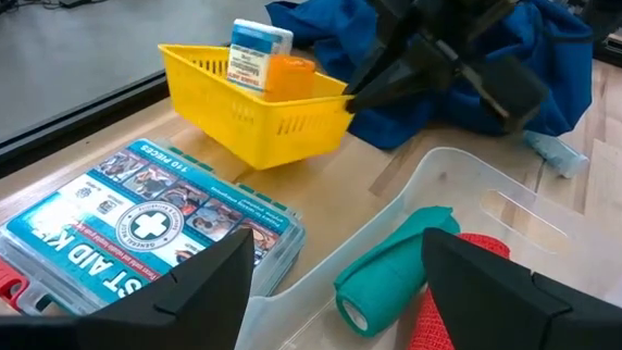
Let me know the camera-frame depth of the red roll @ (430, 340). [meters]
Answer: 0.191 meters, roughly.
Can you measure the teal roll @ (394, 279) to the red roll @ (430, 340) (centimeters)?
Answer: Estimated: 3.7 centimeters.
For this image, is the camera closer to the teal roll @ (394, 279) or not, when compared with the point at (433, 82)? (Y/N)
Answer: Y
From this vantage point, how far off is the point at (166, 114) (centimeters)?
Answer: Looks like 34.3 centimeters.
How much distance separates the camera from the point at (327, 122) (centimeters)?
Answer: 27.0 centimeters or so.
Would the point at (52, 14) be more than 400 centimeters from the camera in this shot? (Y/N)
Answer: N
